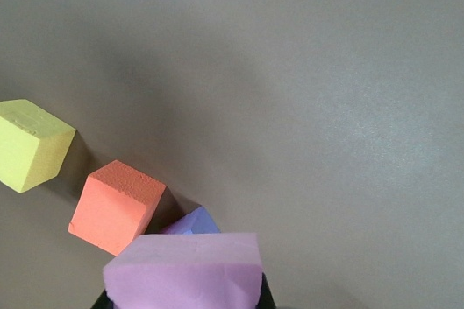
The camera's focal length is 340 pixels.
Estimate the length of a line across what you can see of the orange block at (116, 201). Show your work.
Physical size ≈ 8.1 cm
Edges: (95, 244), (133, 168)
Size in pixels = sqrt((133 - 95)^2 + (244 - 168)^2) = 85 px
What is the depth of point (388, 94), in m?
0.293
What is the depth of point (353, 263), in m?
0.335
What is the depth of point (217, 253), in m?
0.137
